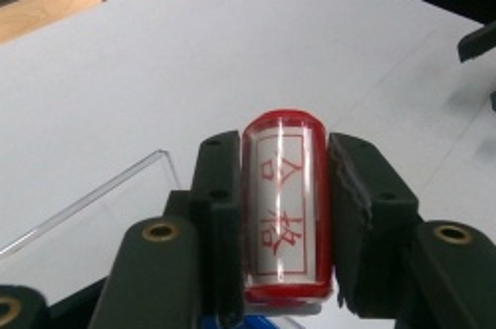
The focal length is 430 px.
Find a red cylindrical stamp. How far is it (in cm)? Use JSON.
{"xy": [284, 137], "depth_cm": 10.8}
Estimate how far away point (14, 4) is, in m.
0.51
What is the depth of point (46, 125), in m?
0.34
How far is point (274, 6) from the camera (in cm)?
49.7
